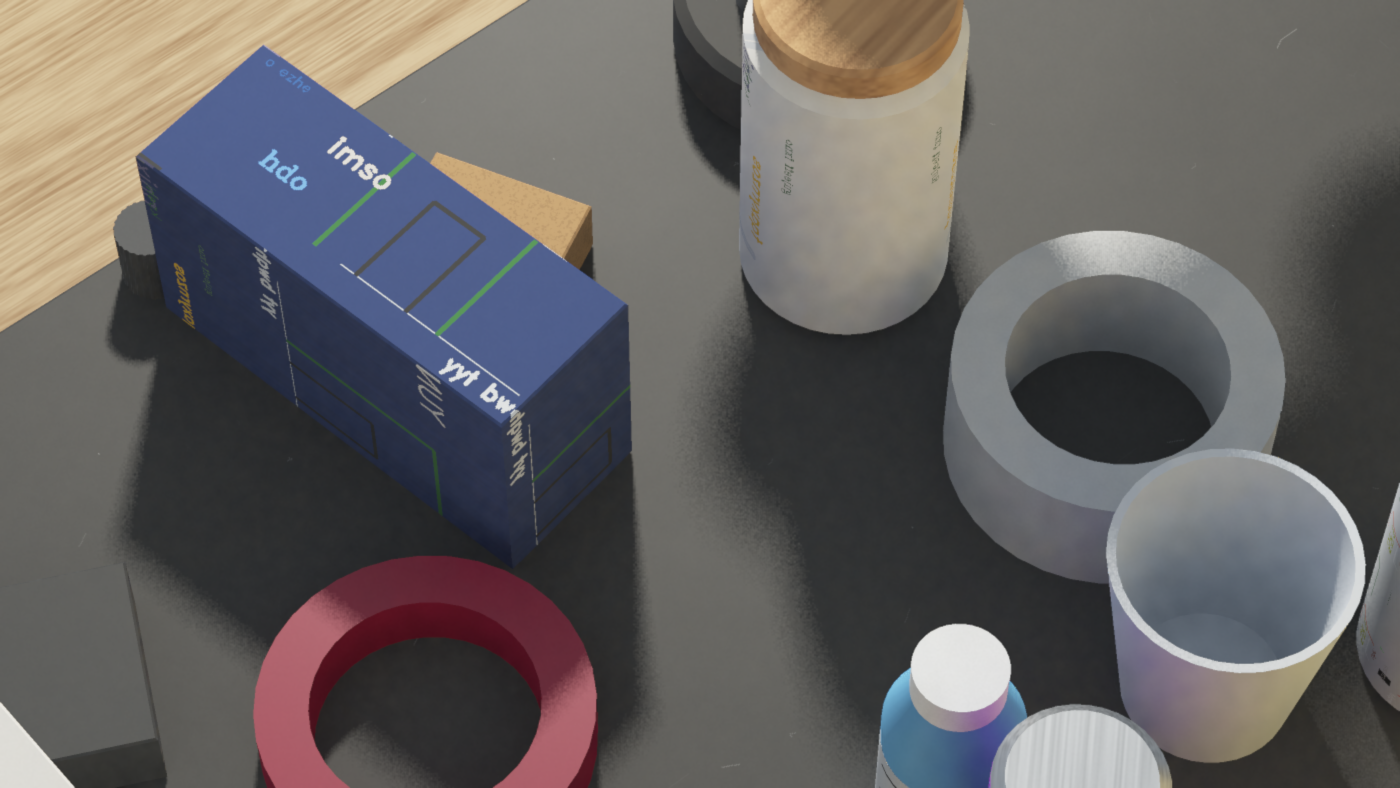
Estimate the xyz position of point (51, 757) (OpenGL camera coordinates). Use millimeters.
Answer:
(-209, -117, -1247)

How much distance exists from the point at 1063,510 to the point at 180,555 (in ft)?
0.983

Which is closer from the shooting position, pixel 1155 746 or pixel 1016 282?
pixel 1155 746

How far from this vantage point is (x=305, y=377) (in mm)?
1326

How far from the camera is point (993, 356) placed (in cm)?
130.6

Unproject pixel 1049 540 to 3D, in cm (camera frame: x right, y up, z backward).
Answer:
(11.7, -4.9, -129.9)

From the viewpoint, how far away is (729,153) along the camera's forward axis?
1409 millimetres

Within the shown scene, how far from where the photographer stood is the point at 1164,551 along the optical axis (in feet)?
4.168

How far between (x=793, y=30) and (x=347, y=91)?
95.8cm

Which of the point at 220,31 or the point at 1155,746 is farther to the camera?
the point at 220,31

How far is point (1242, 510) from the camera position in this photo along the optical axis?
4.135ft

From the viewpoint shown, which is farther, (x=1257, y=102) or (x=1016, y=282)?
(x=1257, y=102)

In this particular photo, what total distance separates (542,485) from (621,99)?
190 mm

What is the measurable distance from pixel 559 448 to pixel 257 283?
116 mm

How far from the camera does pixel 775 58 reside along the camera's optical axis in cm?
125.2

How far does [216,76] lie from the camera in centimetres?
218.1

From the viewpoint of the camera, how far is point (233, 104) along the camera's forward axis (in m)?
1.306
